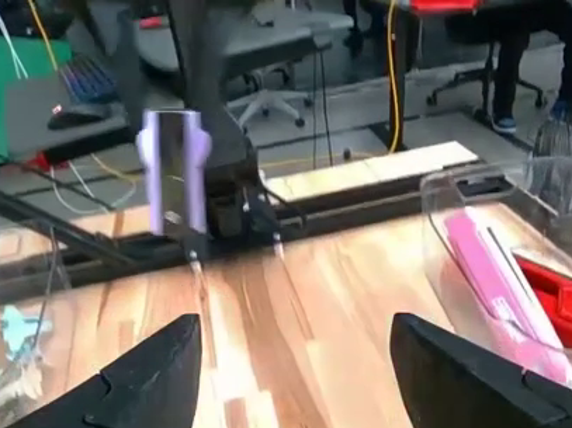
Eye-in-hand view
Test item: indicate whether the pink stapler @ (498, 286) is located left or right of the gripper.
Right.
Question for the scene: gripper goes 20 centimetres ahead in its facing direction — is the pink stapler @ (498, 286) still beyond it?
Yes.
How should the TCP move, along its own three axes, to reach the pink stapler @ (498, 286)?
17.9 centimetres right / 9.8 centimetres down / 23.5 centimetres forward.
